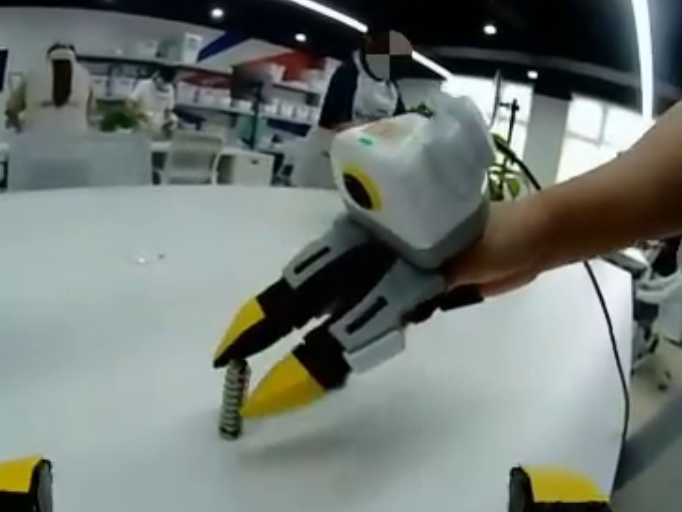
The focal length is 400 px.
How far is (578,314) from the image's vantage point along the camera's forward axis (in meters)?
0.657

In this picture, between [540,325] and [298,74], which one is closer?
[540,325]

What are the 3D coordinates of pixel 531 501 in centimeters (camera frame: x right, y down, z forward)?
(5.1, 6.0, 7.8)

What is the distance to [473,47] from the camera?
4639 mm

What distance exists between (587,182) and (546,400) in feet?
0.766

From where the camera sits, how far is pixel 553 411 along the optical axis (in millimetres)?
330

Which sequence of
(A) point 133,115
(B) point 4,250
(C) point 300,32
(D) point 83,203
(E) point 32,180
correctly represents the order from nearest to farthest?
(B) point 4,250 → (D) point 83,203 → (E) point 32,180 → (A) point 133,115 → (C) point 300,32

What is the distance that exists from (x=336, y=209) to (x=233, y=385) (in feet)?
3.129

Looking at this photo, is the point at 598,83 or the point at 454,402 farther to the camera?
the point at 598,83

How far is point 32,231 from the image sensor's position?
20.17 inches

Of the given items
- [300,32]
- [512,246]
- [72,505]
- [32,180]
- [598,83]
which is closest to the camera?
[72,505]

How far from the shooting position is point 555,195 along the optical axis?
8.86 inches

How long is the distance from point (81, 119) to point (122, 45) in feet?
9.945

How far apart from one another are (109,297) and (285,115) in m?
4.820

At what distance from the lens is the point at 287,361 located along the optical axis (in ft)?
0.681

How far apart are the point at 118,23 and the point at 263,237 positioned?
484.4cm

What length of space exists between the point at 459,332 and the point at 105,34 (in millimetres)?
5161

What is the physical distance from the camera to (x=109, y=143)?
39.47 inches

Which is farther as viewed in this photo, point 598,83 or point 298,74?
point 298,74

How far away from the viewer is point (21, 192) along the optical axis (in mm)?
772

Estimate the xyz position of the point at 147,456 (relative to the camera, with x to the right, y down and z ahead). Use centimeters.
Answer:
(-11.3, 11.9, 19.3)

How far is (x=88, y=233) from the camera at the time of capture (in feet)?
1.839

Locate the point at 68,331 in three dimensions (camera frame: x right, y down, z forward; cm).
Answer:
(-24.5, 6.5, 29.2)
